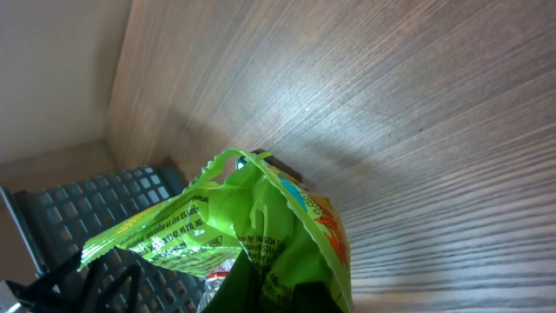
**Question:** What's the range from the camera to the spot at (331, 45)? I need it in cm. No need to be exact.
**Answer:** 29 cm

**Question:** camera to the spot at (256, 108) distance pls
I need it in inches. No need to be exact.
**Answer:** 16 in

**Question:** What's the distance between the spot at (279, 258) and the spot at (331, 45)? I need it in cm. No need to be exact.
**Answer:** 27 cm

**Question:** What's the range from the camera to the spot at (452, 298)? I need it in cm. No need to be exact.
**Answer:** 30 cm

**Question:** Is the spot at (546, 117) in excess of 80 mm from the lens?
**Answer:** Yes

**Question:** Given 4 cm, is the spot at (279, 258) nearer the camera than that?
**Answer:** No

